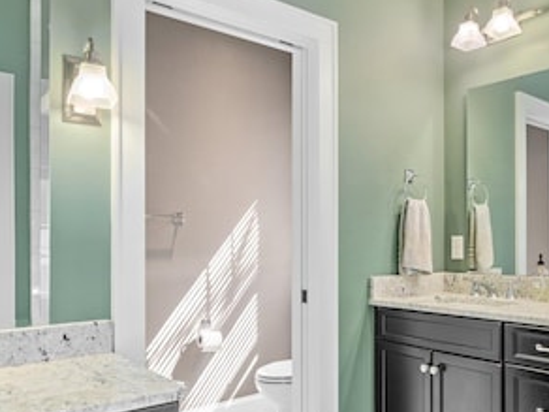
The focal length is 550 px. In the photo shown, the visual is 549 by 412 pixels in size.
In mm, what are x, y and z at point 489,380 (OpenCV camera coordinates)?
(877, 711, 2094)

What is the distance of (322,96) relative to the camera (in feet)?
8.30

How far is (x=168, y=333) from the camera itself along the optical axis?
336 centimetres

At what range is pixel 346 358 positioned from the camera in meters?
2.55

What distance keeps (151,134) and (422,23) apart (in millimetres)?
1676

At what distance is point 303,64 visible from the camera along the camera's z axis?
2.56 meters

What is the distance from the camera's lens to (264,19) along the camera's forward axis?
93.2 inches

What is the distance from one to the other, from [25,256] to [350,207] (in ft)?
4.52

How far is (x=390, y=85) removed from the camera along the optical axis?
2.80 m

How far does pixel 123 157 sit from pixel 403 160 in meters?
1.46

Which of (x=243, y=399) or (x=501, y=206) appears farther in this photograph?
(x=243, y=399)

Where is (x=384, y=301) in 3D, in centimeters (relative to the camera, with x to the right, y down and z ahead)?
(54, 47, 260)

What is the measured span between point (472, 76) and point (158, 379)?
2.24 meters

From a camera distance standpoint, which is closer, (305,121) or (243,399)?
(305,121)

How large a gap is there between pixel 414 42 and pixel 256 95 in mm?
1257

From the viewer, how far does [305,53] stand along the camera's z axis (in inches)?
101

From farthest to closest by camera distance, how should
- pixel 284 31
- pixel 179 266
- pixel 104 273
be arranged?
pixel 179 266 > pixel 284 31 > pixel 104 273

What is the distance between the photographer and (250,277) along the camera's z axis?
3738 millimetres

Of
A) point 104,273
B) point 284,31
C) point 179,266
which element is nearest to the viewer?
point 104,273

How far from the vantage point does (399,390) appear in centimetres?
251

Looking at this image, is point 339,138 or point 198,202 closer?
point 339,138

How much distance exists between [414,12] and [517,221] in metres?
1.24

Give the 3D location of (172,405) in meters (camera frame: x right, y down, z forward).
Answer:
(-0.25, 0.51, 1.42)
